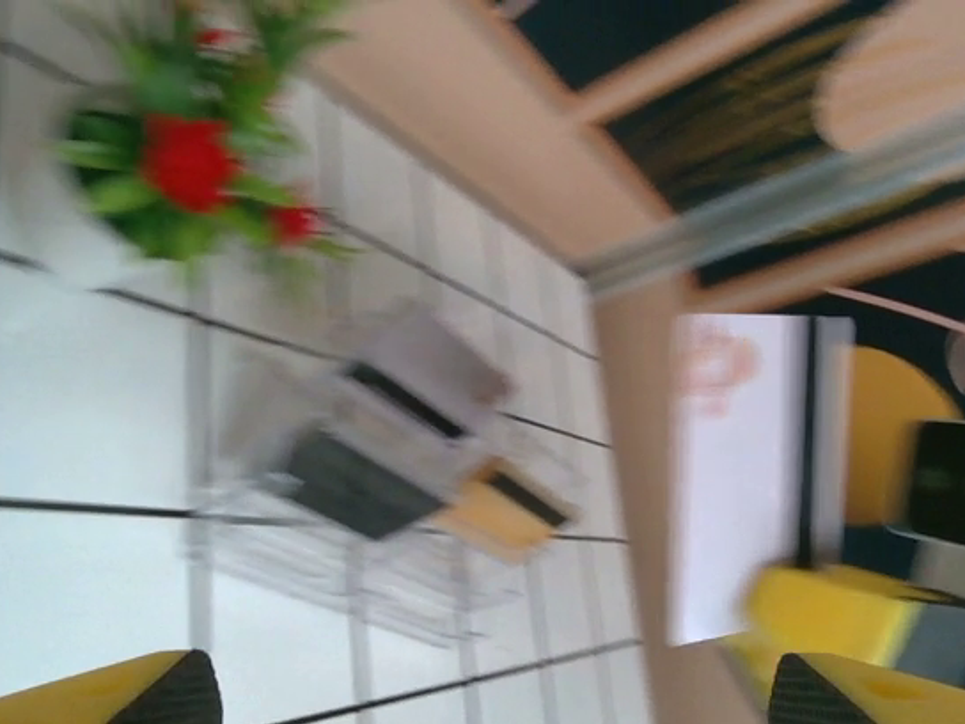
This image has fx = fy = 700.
(1) Of the white card near (740, 480) or the orange-tan card near (506, 510), which one would someone be wrong to call the one on the right in this photo?
(A) the orange-tan card
(B) the white card
Solution: A
(2) Splitting the picture with one vertical line so the orange-tan card near (506, 510) and the white card near (740, 480) land on different sides, which side gets the orange-tan card near (506, 510): right or left?
(A) right
(B) left
Solution: B
